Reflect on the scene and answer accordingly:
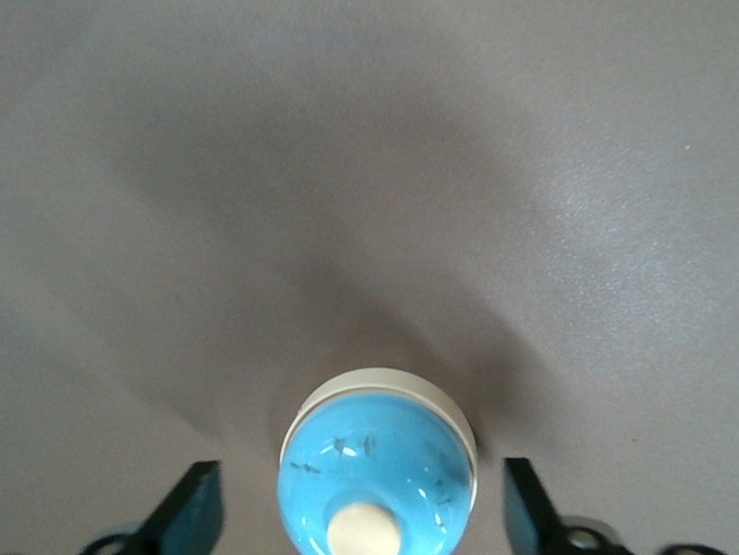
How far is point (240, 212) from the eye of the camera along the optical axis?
167mm

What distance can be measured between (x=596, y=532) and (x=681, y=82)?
0.120 meters

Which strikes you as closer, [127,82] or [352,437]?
[352,437]

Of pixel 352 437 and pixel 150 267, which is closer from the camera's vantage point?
pixel 352 437

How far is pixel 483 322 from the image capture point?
16.2 cm

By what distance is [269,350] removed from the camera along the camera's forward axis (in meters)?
0.175

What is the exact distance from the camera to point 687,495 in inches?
6.40

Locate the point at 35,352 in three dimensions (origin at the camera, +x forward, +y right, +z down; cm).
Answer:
(18.8, -11.7, 2.6)

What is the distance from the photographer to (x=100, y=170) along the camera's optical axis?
0.171m

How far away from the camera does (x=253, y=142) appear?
0.532 feet

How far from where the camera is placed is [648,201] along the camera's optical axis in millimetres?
148

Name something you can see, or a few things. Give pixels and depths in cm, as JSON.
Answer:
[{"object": "blue bell", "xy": [377, 482], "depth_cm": 13.8}]

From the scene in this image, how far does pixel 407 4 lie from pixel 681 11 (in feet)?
0.248

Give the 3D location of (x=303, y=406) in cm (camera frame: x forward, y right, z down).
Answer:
(17.0, -2.1, 4.2)

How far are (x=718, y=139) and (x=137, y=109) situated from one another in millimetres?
173

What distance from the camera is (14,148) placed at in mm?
175

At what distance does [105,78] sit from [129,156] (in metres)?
0.024
